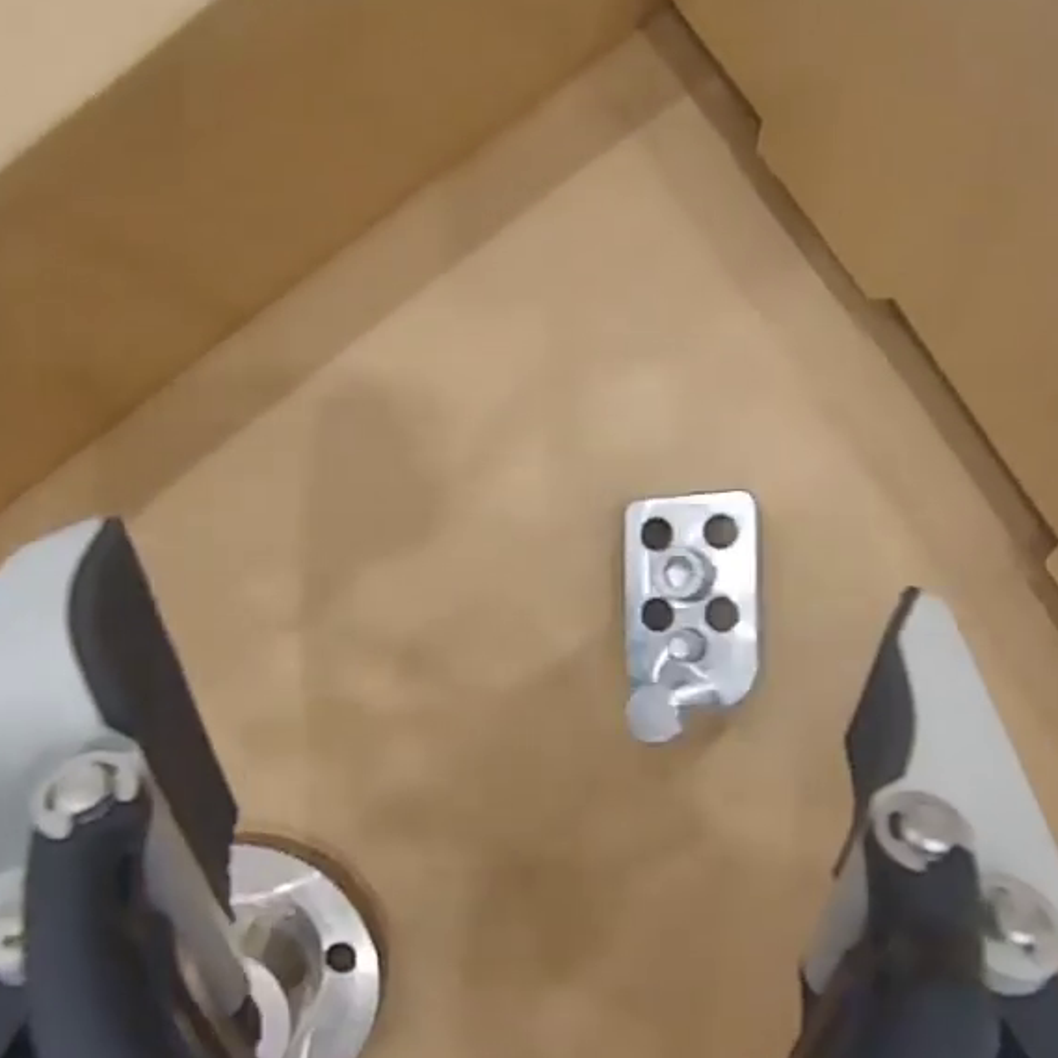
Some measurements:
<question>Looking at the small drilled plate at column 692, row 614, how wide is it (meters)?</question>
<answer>I'd say 0.029 m.</answer>
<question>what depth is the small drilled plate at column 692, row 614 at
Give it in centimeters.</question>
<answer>It's about 18.7 cm away.</answer>
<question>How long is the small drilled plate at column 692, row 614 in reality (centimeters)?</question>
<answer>Roughly 4.7 cm.</answer>
